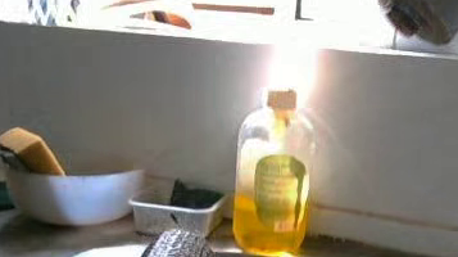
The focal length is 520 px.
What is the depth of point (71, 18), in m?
0.778
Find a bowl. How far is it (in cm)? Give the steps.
Pixel: (85, 198)
Edges: (12, 197), (130, 197)
Size in pixels = 130 - 12 = 118 px
True size ~ 10.9 cm
Distance from the camera = focal length * true size / size in pixels = 520 * 10.9 / 118 = 48.0 cm
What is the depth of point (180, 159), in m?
0.550
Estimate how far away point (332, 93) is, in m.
0.493
